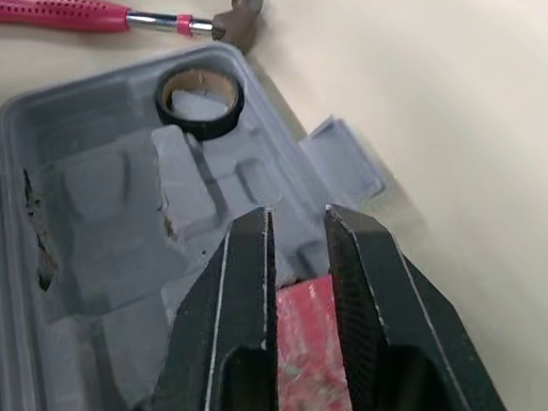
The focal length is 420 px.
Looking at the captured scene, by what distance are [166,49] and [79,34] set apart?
0.178ft

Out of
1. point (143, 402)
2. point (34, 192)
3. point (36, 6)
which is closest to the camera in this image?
point (143, 402)

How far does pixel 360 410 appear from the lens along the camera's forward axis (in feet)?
0.23

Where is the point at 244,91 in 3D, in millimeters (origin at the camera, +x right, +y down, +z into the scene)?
(-15, -57, 208)

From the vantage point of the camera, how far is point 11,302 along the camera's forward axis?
144mm

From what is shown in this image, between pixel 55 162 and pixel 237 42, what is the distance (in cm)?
11.9

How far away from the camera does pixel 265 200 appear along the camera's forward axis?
0.584 ft

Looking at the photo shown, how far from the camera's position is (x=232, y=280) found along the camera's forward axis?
6.7 cm

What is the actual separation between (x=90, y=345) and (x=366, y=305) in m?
0.12

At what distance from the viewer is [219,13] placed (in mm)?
259

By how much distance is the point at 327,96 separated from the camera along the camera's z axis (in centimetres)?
22.5

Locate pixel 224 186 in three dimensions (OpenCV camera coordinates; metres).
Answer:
(-0.022, -0.009, 0.182)

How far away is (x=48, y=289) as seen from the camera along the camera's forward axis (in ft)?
0.49

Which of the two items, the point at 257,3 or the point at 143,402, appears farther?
the point at 257,3

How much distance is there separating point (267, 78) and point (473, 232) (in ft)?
0.43

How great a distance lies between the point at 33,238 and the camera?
0.16 meters

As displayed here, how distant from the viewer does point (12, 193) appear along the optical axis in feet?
0.54

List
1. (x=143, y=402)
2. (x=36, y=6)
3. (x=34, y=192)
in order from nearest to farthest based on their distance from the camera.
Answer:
(x=143, y=402) < (x=34, y=192) < (x=36, y=6)

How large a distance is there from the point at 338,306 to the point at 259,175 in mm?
106

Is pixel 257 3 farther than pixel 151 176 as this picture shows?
Yes

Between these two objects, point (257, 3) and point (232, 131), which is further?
point (257, 3)

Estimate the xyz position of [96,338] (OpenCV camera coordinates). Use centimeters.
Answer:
(-6.3, 4.7, 14.6)

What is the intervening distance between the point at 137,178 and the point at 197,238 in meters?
0.04
